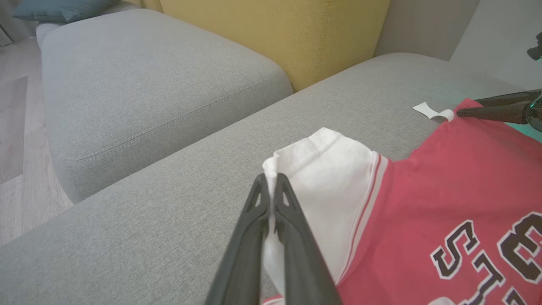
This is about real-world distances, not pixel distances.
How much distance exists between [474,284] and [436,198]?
75 millimetres

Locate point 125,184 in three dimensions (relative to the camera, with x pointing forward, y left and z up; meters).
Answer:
(0.261, 0.186, -0.029)

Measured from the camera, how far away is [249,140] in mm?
294

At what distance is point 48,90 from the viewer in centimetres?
48.8

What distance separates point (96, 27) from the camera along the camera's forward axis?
2.541 ft

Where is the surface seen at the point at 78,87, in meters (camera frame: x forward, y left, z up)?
(0.450, 0.439, 0.171)

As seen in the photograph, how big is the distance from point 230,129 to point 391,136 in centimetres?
23.4

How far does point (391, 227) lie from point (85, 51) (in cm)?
87.3

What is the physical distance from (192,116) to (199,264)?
32.1 cm

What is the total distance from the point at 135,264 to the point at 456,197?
309 mm

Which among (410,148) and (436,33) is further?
(436,33)

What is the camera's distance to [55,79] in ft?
1.679

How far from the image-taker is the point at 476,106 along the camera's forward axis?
0.991 feet

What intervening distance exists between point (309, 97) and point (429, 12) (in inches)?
19.49

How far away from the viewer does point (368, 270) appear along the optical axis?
6.45 inches

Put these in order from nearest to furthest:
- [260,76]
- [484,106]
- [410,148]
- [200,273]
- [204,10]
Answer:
[200,273], [410,148], [484,106], [260,76], [204,10]

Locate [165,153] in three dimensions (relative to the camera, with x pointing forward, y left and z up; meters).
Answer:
(0.401, 0.207, 0.017)

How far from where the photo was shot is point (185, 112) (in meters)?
0.417

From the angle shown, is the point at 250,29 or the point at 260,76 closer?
the point at 260,76

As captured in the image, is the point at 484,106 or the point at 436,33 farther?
the point at 436,33

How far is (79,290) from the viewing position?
6.57 inches

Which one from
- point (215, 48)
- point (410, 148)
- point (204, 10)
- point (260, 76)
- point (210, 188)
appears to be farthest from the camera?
point (204, 10)

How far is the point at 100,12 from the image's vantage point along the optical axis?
1.014 metres
